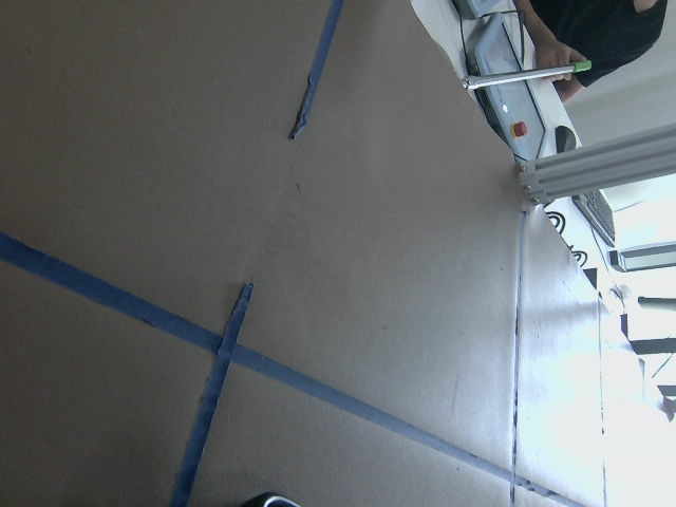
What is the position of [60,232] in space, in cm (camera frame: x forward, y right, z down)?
(20.5, -11.6, -0.9)

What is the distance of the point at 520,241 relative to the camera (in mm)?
637

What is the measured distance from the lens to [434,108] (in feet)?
1.64

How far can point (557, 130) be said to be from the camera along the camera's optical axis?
4.246 feet

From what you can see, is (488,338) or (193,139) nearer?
(193,139)

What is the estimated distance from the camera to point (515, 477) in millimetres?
520

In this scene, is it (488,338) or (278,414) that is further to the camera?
(488,338)

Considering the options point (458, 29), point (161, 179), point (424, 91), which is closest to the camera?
point (161, 179)

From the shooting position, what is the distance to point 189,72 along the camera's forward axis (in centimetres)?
26.9

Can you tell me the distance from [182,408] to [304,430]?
8.7 centimetres

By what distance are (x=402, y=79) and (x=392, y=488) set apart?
348 millimetres

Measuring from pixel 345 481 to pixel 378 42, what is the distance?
35.4 cm

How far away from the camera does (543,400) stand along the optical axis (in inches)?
24.18

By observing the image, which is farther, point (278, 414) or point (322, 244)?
point (322, 244)

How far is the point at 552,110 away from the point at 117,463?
1348 millimetres

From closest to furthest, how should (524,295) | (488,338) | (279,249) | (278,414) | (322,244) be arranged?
(278,414) → (279,249) → (322,244) → (488,338) → (524,295)

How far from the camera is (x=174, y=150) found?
0.833 feet

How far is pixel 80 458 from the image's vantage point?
0.647 ft

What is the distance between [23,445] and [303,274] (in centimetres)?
17.3

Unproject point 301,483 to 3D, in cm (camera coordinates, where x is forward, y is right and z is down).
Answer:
(28.6, -2.1, 13.3)

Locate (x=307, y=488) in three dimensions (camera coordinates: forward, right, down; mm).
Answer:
(290, -18, 138)

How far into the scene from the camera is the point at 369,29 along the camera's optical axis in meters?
0.42

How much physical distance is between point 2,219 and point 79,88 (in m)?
0.07
